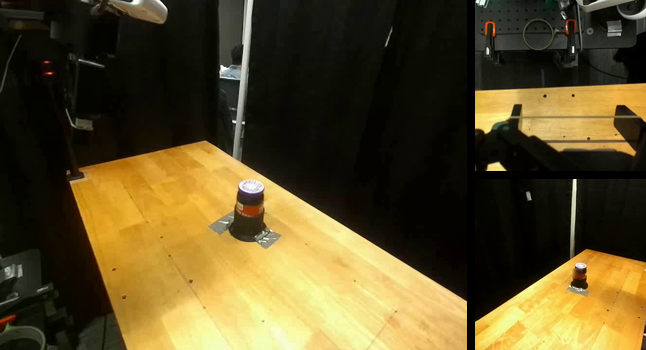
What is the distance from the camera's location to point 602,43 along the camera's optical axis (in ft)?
1.891

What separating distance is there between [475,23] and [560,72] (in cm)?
74.4

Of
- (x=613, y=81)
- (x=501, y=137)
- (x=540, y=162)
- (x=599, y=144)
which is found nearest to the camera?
(x=540, y=162)

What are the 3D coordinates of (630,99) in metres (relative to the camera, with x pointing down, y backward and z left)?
(0.040, -0.521, -0.192)

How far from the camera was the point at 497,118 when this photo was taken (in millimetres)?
479

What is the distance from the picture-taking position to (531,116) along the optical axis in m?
0.487

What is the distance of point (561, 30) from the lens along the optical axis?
0.546 metres

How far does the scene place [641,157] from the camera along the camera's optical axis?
3.42 inches

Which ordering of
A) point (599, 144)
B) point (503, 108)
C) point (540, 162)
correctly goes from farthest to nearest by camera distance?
1. point (599, 144)
2. point (503, 108)
3. point (540, 162)

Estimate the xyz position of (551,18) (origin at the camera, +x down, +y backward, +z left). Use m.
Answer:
(-0.209, -0.544, 0.030)

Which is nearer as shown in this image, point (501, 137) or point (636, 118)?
point (501, 137)

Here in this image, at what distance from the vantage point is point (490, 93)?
0.474m

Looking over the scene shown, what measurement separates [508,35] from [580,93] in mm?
283

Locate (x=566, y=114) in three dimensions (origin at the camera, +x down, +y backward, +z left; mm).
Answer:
(83, -501, -16)

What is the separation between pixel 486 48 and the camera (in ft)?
1.675

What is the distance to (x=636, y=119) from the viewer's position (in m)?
0.138

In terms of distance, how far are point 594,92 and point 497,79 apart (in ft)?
2.792

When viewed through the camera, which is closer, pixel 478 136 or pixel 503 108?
pixel 478 136

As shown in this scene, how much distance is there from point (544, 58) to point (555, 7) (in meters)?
0.659

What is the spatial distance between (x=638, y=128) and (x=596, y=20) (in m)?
0.501

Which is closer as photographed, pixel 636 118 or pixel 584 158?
pixel 584 158

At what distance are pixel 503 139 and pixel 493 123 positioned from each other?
1.361 feet

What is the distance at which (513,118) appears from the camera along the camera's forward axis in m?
0.126
